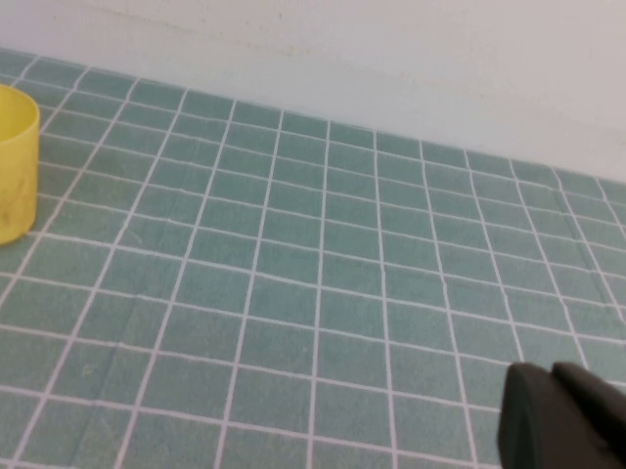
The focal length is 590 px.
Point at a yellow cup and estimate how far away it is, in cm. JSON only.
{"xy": [15, 161], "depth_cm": 36.4}
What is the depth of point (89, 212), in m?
0.454
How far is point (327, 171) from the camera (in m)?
0.569
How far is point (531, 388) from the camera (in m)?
0.100
